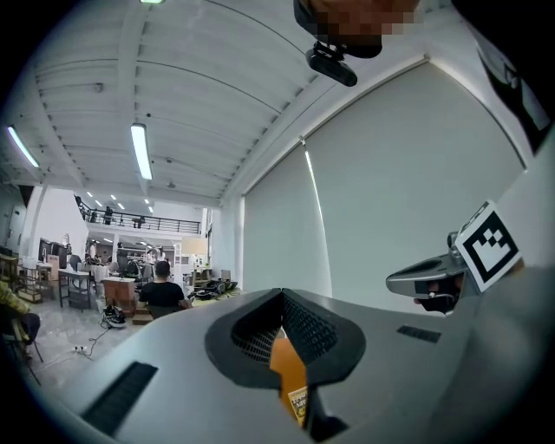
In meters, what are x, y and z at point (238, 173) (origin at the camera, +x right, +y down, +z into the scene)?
(-0.759, -0.925, 2.340)

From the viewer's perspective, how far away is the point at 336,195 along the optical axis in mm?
1105

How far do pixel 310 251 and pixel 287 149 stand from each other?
1338 mm

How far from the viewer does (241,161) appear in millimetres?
2185

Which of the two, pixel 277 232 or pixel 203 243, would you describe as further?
pixel 203 243

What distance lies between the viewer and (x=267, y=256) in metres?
1.82

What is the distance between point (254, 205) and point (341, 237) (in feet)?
5.33

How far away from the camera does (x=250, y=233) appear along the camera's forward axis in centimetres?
228.4

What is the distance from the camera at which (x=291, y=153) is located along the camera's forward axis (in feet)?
5.36

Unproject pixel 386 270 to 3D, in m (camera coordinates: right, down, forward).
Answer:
(0.742, 0.330, 0.730)

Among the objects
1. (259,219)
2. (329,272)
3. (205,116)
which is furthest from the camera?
(259,219)

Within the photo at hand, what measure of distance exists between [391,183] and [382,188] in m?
0.07

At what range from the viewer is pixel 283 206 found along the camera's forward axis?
1.67 metres

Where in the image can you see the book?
[299, 406]

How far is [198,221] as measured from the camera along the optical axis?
4.29 meters

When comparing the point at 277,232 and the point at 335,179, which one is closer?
the point at 335,179

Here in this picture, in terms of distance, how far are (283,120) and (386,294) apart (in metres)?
2.02

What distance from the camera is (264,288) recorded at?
1809mm
